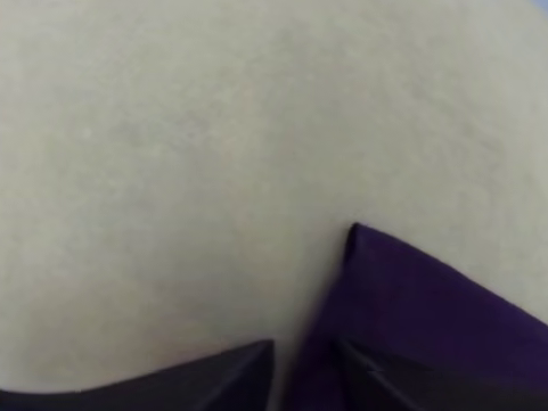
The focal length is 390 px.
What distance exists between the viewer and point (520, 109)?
17.0 centimetres

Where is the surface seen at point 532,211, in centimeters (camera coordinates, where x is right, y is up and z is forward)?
(12.3, 0.0, 15.9)

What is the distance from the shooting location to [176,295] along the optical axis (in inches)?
4.25

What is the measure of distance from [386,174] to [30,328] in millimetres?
127

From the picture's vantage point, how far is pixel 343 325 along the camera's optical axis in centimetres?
12.0

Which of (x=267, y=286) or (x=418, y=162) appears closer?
(x=267, y=286)

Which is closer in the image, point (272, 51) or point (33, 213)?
point (33, 213)

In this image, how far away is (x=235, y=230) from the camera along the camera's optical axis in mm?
116

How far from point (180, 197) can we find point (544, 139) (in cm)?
18.4

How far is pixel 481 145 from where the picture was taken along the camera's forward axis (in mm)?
155

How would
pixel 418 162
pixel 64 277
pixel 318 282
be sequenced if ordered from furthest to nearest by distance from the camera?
pixel 418 162
pixel 318 282
pixel 64 277

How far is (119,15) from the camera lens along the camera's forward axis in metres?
0.118

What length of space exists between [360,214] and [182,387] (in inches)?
3.39

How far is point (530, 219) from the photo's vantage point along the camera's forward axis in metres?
0.158

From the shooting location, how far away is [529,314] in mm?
145

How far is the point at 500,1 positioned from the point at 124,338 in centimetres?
25.7

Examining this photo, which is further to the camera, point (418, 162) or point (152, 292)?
point (418, 162)

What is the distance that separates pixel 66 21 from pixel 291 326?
0.128 meters

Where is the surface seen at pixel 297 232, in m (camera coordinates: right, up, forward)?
(0.007, -0.008, 0.122)

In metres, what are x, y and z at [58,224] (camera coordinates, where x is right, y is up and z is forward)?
(-0.062, -0.004, 0.101)

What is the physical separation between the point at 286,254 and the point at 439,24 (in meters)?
0.133

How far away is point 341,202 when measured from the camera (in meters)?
0.128

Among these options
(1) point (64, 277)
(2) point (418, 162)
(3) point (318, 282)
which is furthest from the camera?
(2) point (418, 162)
